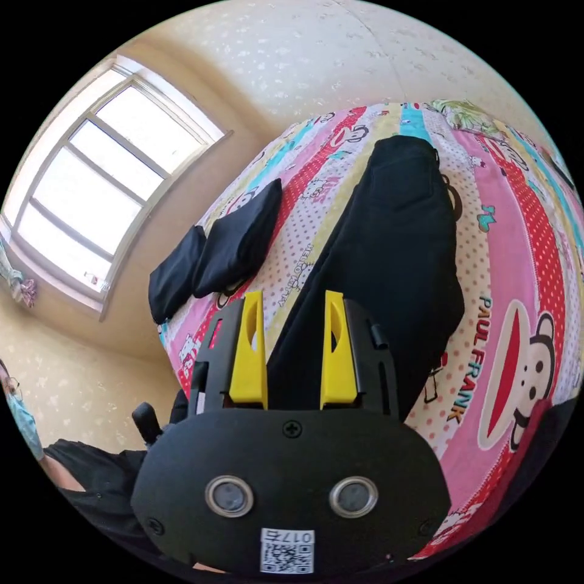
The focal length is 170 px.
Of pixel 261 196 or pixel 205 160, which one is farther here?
pixel 205 160

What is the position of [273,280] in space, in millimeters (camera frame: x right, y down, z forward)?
(-42, -40, 355)

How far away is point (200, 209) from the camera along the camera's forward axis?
1.138 meters

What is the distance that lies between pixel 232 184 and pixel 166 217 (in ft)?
2.006

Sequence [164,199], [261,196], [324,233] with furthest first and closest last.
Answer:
[164,199] > [261,196] > [324,233]

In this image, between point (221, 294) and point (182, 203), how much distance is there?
1149 millimetres

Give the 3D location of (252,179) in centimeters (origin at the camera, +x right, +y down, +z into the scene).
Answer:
(-20.4, -59.7, 72.2)

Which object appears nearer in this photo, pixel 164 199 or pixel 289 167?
pixel 289 167

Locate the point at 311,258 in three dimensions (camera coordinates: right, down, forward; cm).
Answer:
(3.5, -8.0, 32.9)

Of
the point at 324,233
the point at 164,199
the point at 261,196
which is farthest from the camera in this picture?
the point at 164,199

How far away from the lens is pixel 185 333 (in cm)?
45.3

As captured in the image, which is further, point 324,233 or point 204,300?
point 204,300

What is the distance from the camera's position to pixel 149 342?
119.0 centimetres

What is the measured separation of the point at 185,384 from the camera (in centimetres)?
36.2

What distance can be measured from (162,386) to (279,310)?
5.223ft

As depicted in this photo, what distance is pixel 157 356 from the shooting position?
1278 millimetres

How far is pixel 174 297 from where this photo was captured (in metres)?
0.523

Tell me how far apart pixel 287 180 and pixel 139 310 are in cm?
144.5

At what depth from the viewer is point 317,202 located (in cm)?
38.4

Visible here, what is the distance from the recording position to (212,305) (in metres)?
0.440

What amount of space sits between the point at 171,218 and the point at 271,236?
1.153 metres

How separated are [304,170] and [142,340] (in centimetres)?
172.0

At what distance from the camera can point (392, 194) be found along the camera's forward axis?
24.6 centimetres
